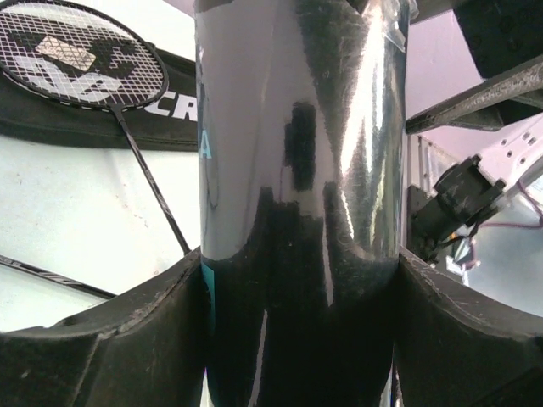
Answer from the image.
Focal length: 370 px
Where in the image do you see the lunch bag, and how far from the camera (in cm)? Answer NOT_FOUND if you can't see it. NOT_FOUND
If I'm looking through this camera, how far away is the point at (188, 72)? The camera is separated from the point at (188, 72) by 60.4cm.
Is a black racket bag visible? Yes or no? Yes.
